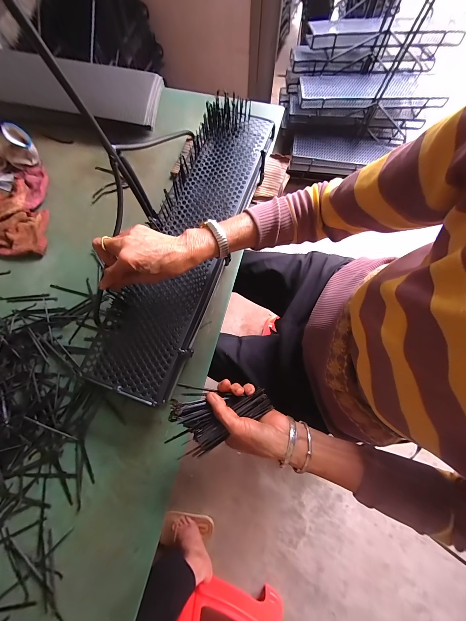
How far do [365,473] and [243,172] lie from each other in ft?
1.750

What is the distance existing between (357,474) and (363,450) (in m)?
0.030

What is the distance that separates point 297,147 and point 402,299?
1135 millimetres

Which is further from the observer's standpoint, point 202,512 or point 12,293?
point 202,512

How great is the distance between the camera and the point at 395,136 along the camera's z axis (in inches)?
44.89

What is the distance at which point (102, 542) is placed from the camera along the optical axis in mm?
378

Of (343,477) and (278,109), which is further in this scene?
(278,109)

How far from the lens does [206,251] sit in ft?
1.101

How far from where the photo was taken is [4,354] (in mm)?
450

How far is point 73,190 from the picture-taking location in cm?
57.9

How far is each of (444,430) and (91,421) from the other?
0.509 metres

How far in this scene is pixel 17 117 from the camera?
1.967 feet

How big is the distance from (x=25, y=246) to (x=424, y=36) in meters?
1.654

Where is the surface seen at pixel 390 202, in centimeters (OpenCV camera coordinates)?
(17.6, -12.1, 26.5)

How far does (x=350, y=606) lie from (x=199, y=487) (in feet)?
2.115

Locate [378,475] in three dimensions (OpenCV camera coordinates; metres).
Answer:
(0.181, 0.207, 0.292)

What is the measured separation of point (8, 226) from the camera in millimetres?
526

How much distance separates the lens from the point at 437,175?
0.214m

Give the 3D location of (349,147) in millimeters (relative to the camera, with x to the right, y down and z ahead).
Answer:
(550, -770, 1119)

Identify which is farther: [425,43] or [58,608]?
[425,43]

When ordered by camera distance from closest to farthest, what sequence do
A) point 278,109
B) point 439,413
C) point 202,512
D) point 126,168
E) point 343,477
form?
point 439,413 < point 343,477 < point 126,168 < point 278,109 < point 202,512

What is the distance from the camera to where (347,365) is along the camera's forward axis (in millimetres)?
353

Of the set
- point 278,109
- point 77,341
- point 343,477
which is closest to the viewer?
point 343,477
